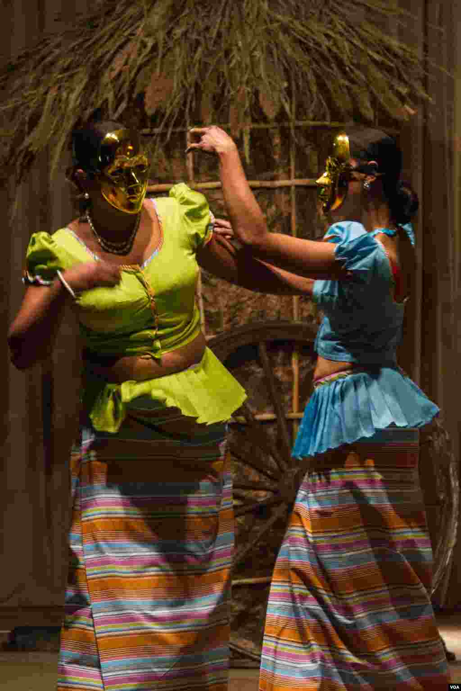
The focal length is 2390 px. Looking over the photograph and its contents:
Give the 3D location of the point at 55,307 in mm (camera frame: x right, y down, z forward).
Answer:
(-366, -81, 5003)

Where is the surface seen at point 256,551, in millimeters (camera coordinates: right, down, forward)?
(86, 675, 7813)

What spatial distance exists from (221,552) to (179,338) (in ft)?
1.68

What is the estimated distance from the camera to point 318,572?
5.66m

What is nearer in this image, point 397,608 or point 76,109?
point 397,608

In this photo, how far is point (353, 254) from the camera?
5360mm

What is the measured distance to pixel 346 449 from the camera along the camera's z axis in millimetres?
5677

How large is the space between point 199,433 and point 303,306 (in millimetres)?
2651

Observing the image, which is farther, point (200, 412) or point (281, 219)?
point (281, 219)

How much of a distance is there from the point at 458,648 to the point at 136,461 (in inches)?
128

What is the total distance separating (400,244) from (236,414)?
2.19 meters

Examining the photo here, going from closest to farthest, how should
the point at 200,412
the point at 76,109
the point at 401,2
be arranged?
1. the point at 200,412
2. the point at 76,109
3. the point at 401,2

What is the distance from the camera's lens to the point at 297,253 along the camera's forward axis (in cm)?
523

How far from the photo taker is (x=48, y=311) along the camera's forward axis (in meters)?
4.98

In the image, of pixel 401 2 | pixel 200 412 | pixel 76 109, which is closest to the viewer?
pixel 200 412

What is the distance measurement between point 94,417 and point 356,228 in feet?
2.64

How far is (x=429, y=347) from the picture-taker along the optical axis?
9.33 metres

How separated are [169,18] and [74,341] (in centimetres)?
210

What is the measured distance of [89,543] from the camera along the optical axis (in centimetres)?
515

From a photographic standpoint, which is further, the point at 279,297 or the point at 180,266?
the point at 279,297

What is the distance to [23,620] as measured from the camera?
9386 millimetres

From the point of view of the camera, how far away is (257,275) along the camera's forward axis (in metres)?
5.75

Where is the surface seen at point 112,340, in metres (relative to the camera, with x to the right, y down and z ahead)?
(-0.26, -0.01, 5.19)
